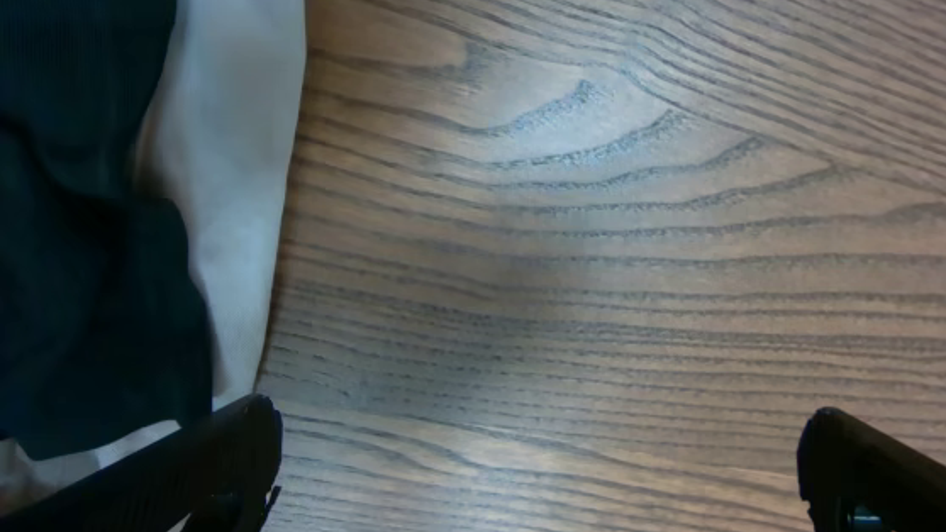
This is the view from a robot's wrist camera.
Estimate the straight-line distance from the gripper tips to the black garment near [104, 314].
4.4 inches
